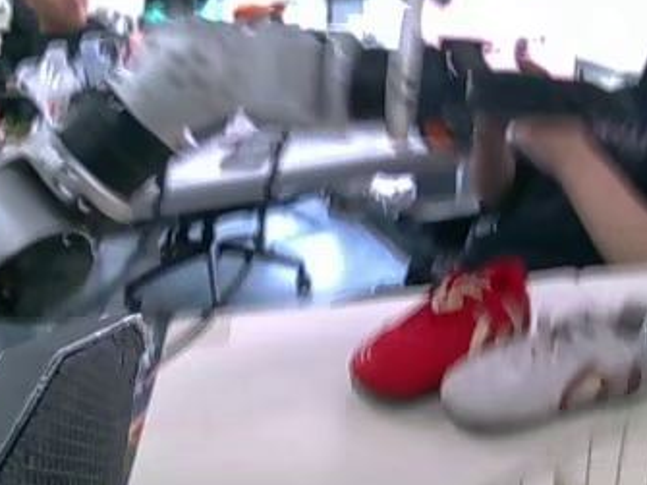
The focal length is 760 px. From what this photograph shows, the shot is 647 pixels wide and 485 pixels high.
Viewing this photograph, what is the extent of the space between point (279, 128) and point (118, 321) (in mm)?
371

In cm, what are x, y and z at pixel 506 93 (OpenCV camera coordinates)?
(11.3, -9.1, 47.0)

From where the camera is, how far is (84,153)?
42.2 cm

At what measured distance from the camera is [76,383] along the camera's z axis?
7.7 cm

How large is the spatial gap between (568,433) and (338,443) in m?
0.16

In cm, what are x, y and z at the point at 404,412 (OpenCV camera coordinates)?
(5.8, 12.3, 53.9)

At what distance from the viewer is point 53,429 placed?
71mm

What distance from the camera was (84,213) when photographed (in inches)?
16.89

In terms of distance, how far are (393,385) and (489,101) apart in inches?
7.98

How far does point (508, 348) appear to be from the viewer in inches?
20.82

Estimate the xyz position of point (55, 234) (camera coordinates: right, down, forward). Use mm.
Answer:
(-146, -4, 416)

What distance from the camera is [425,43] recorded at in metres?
0.44

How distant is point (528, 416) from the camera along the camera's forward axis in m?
0.49

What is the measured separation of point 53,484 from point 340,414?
48.7 cm

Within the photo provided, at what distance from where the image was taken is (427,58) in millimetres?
446

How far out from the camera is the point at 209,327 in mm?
676

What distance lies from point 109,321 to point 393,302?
0.61 m
